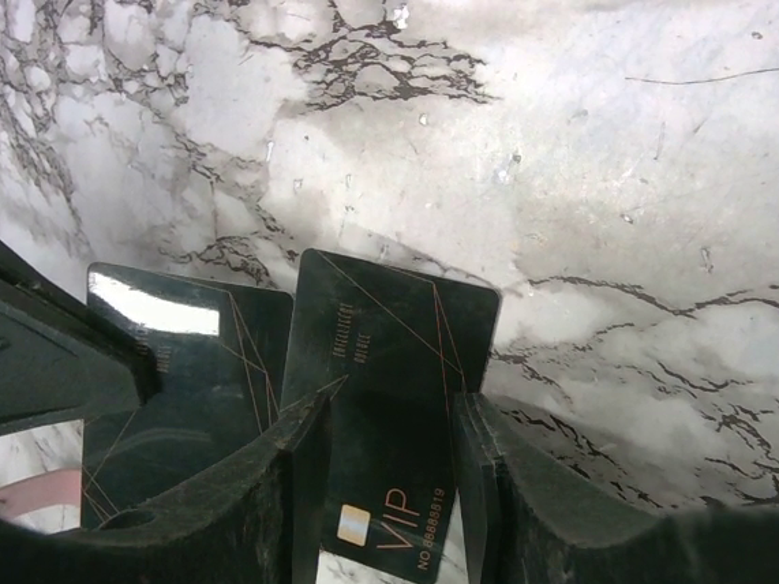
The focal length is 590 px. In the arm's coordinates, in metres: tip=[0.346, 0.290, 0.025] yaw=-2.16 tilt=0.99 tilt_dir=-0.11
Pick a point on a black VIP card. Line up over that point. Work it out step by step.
Black VIP card: pixel (390, 334)
Going straight down, the gripper lands at: (411, 400)
Offset right in the picture ≈ -0.004 m
Offset up in the picture ≈ 0.017 m
Picture right, in the arm's axes = (cos(yaw), sin(yaw)) = (cos(-2.16), sin(-2.16)) = (-0.556, -0.831)
Picture up, in the arm's axes = (-sin(yaw), cos(yaw)) = (0.831, -0.556)
Move = offset right * picture right + offset up * picture up = -0.004 * (-0.556, -0.831) + 0.017 * (0.831, -0.556) = (0.016, -0.006) m
Target = tip + move = (0.346, 0.290) + (0.016, -0.006) = (0.362, 0.284) m
Length of the move = sqrt(0.016^2 + (-0.006)^2) = 0.017 m
Lined up to begin with (within 0.02 m)? 0.017 < 0.02, so yes
